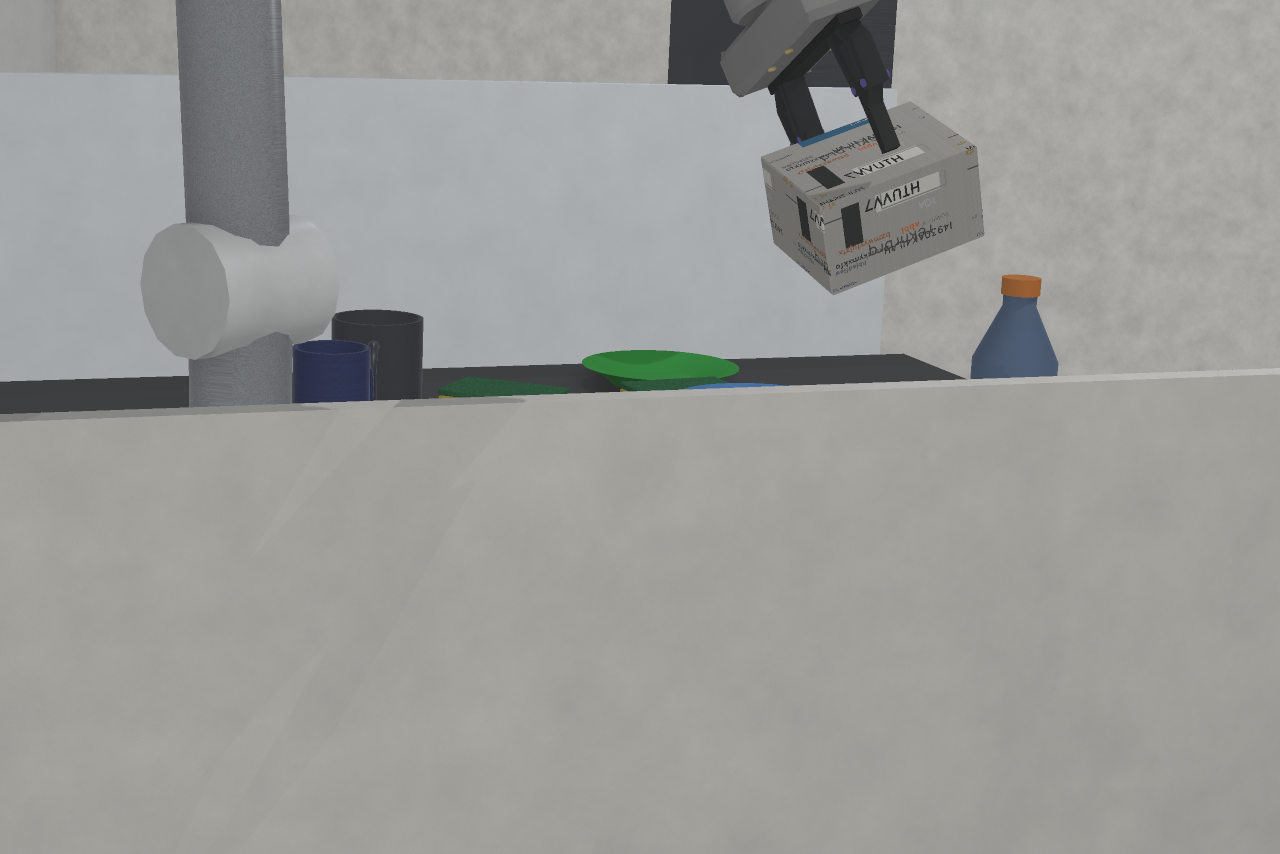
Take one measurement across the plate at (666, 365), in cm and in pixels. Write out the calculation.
True size ≈ 14.7 cm
Endpoints: (594, 371), (727, 360)
Apparent size = sqrt((727 - 594)^2 + (371 - 360)^2) = 133 px
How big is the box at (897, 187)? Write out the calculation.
True size ≈ 12.4 cm
Endpoints: (773, 234), (977, 158)
Apparent size = sqrt((977 - 773)^2 + (234 - 158)^2) = 218 px
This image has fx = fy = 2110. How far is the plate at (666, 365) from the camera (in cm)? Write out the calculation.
Distance = focal length * true size / apparent size = 2110 * 14.7 / 133 = 233.2 cm
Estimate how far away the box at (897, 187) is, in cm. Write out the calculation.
Distance = focal length * true size / apparent size = 2110 * 12.4 / 218 = 120.0 cm
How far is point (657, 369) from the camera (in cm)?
227.8
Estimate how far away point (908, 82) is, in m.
5.128
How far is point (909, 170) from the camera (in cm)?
115.1
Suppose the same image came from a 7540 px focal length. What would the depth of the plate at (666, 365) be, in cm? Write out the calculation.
Distance = focal length * true size / apparent size = 7540 * 14.7 / 133 = 833.4 cm
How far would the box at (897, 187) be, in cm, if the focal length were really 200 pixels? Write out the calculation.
Distance = focal length * true size / apparent size = 200 * 12.4 / 218 = 11.4 cm
